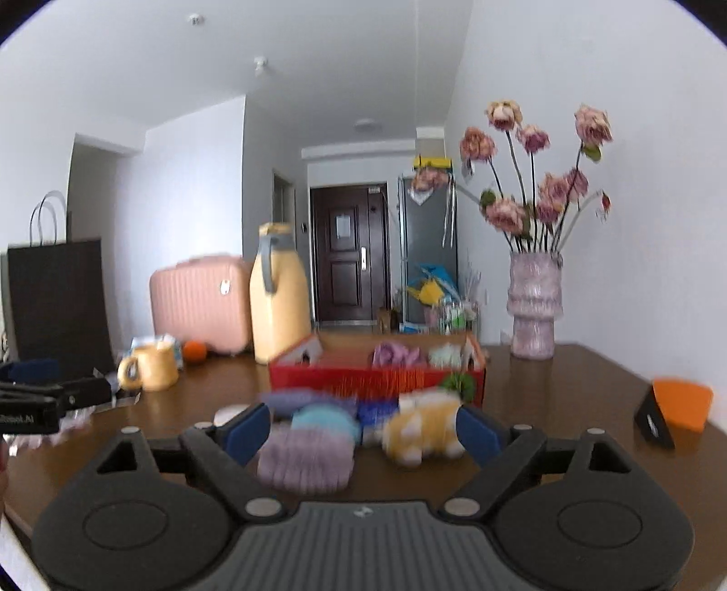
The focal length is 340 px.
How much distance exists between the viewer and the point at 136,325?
3.191 metres

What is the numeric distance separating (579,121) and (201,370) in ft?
3.069

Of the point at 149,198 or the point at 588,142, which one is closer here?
the point at 588,142

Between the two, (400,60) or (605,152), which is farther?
(400,60)

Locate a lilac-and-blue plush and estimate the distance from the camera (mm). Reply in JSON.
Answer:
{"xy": [307, 455], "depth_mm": 299}

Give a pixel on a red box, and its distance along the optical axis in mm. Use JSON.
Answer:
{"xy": [377, 380], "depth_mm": 481}

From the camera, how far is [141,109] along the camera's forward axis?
2.320 metres

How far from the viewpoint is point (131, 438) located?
0.078 meters

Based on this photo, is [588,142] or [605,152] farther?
[605,152]

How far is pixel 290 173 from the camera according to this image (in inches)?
161.12

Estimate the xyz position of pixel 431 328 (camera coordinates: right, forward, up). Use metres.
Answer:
(0.598, 2.992, -0.019)

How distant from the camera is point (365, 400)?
47.9cm

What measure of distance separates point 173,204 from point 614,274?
3.561 m

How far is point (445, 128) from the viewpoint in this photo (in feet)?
10.829

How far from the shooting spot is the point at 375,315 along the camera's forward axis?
5.103m

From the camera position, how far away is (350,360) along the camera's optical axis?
0.674 m

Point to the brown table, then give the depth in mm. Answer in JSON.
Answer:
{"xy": [568, 387], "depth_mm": 522}

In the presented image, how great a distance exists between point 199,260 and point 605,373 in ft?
3.368

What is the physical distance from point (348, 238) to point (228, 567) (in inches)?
199.77

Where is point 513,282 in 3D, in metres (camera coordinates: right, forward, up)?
(0.341, 0.719, 0.100)
